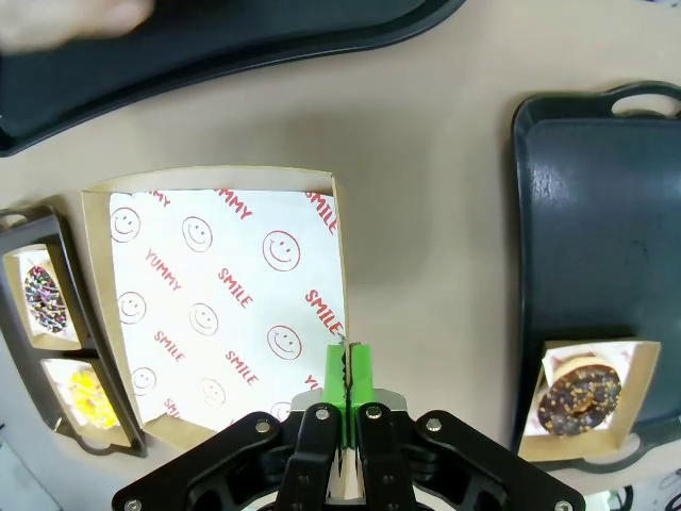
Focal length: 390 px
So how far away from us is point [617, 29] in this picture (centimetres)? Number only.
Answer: 23.3
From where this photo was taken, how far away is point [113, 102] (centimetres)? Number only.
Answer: 33.4
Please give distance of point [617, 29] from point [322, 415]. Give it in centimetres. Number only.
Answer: 38.1
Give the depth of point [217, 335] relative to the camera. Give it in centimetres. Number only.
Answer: 18.0
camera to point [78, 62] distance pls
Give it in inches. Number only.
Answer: 12.8
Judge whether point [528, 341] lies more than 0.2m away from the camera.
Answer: yes
